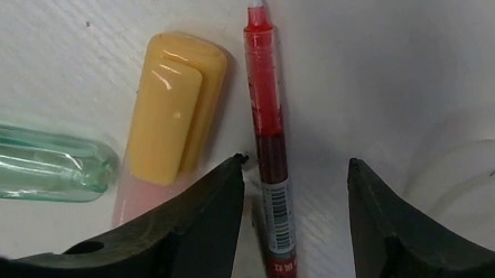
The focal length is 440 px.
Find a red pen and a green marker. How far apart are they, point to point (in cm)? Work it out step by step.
Red pen: pixel (270, 150), depth ≈ 14.3 cm
Green marker: pixel (21, 164), depth ≈ 14.0 cm
Offset across the image ≈ 8.0 cm
Depth offset = 14.3 − 14.0 = 0.3 cm
Straight-line distance = √(offset across the image² + depth offset²) = √(8.0² + 0.3²) = 8.0 cm
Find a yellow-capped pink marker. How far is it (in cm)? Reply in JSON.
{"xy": [176, 108], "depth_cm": 12.8}
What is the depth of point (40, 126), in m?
0.146
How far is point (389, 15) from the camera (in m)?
0.134
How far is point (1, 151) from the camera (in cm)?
13.8
